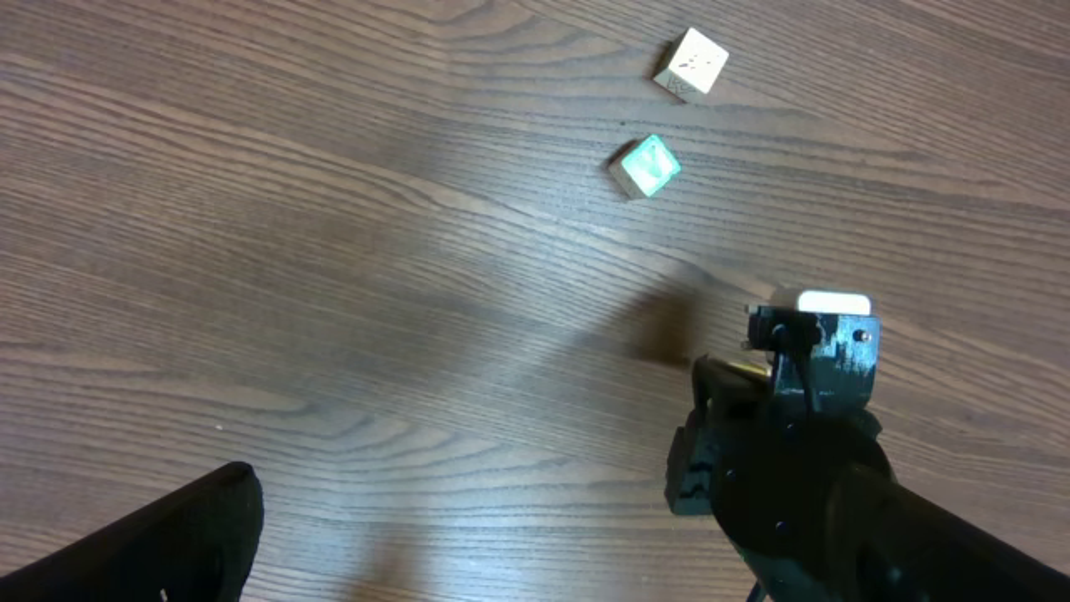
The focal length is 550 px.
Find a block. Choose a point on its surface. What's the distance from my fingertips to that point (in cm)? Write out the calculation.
Where the fingertips would meet: pixel (531, 494), depth ≈ 9.5 cm
Block: pixel (696, 59), depth ≈ 33.7 cm
Forward = object depth - fingertip depth = 33.7 - 9.5 = 24.2 cm
Right of the fingertips ≈ 10.0 cm
Down from the fingertips ≈ -18.5 cm
Straight-line distance = √(forward² + right² + down²) = √(24.2² + 10.0² + (-18.5)²) = 32.1 cm
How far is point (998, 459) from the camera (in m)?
0.448
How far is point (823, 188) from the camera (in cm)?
39.3
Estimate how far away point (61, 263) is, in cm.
32.8
